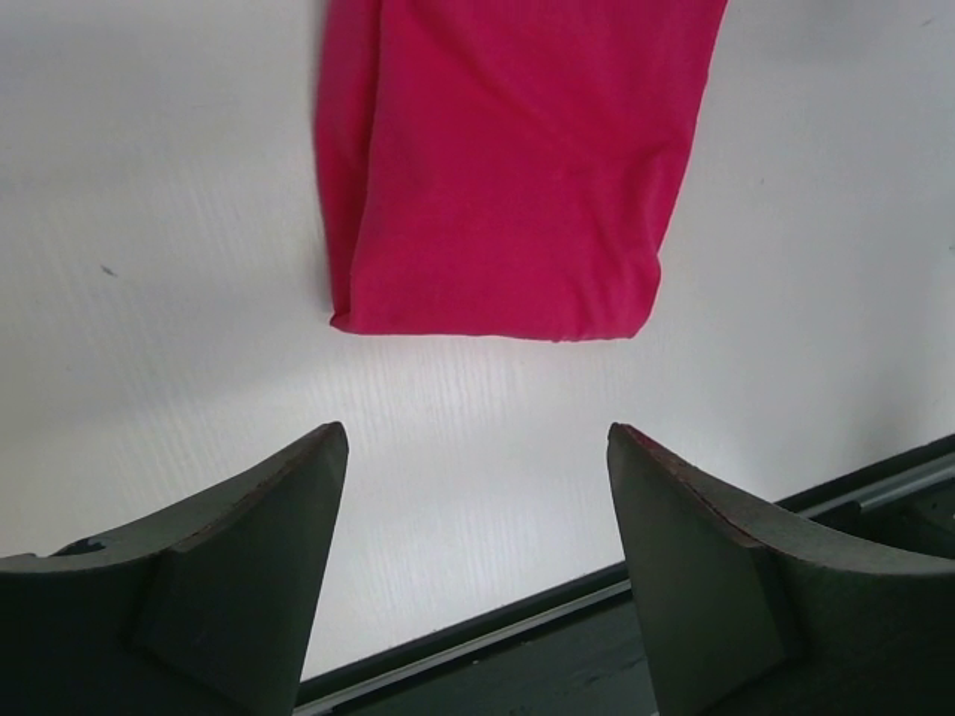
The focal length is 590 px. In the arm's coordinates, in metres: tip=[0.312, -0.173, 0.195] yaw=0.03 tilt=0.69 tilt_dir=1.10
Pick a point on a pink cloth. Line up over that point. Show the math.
Pink cloth: pixel (502, 140)
Where the gripper would land: (368, 321)
Error right in the image: about 0.064 m
Error up in the image: about 0.081 m
Image right, in the arm's axes = (cos(yaw), sin(yaw)) = (cos(0.03), sin(0.03)) = (1.000, 0.030)
Image up, in the arm's axes = (-sin(yaw), cos(yaw)) = (-0.030, 1.000)
Move = error right * image right + error up * image up = 0.064 * (1.000, 0.030) + 0.081 * (-0.030, 1.000) = (0.062, 0.083) m
New position = tip + move = (0.312, -0.173) + (0.062, 0.083) = (0.374, -0.090) m
Distance to move = sqrt(0.062^2 + 0.083^2) = 0.104 m
Already lined up (within 0.02 m)? 0.104 >= 0.02, so no
